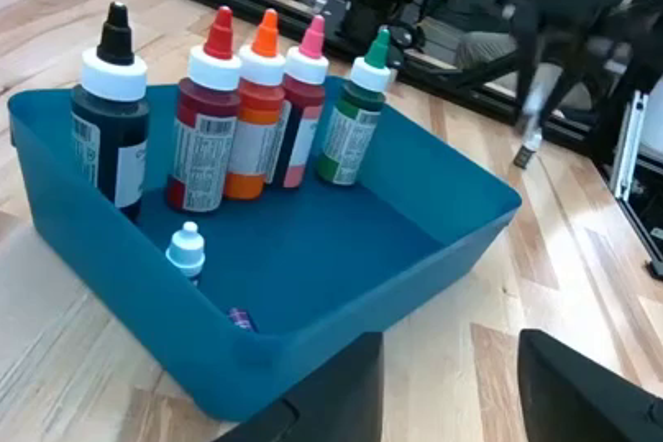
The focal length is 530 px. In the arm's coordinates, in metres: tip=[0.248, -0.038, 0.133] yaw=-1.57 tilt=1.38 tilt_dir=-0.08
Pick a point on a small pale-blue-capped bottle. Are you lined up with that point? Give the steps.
Small pale-blue-capped bottle: pixel (186, 250)
Spot straight below the gripper: below the picture
Offset right in the picture ≈ -0.086 m
Offset up in the picture ≈ 0.135 m
Picture right, in the arm's axes = (cos(yaw), sin(yaw)) = (cos(-1.57), sin(-1.57)) = (0.001, -1.000)
Picture up, in the arm's axes = (-sin(yaw), cos(yaw)) = (1.000, 0.001)
Move = offset right * picture right + offset up * picture up = -0.086 * (0.001, -1.000) + 0.135 * (1.000, 0.001) = (0.135, 0.086) m
New position = tip + move = (0.248, -0.038) + (0.135, 0.086) = (0.383, 0.048) m
Distance to move = sqrt(0.135^2 + 0.086^2) = 0.160 m
Lined up (within 0.02 m)? 0.160 >= 0.02, so no
